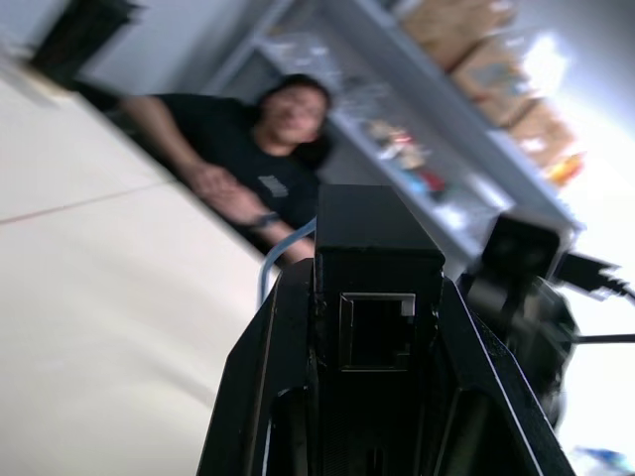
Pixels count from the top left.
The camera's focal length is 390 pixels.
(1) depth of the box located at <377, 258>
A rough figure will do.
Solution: Roughly 67 mm.
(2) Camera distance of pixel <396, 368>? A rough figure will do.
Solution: Approximately 69 mm.
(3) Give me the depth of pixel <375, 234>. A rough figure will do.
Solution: Maybe 74 mm.
